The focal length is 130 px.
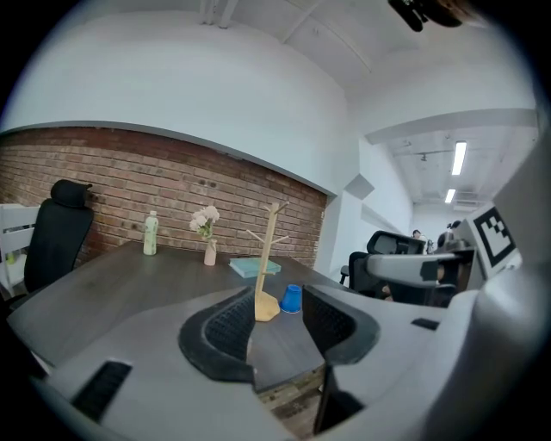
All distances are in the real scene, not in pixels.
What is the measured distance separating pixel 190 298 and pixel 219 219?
0.576m

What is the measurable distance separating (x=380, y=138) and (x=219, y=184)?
1.694 m

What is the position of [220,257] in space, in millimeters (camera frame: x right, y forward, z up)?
(-346, 752, -233)

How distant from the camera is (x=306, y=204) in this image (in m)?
1.183

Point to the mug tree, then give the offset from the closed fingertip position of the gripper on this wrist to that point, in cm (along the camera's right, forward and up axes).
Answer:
[267,307], offset (-3.8, 25.6, -22.4)

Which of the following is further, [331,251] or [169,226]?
[331,251]

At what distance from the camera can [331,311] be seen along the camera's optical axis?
2.88 inches

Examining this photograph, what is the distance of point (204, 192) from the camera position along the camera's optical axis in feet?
2.530

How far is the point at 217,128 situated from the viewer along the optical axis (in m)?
0.646

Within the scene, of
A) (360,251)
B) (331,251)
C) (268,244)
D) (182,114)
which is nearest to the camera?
(268,244)

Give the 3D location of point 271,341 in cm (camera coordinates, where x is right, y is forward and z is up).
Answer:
(-1.2, 24.7, -29.4)

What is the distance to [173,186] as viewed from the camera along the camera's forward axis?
673 mm

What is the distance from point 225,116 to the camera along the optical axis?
659 millimetres

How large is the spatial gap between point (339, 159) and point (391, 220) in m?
2.025

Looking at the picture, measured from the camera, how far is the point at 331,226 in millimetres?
1203

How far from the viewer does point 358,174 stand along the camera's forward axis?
3.342ft

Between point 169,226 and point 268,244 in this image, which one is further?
point 169,226

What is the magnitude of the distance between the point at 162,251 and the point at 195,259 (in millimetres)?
204
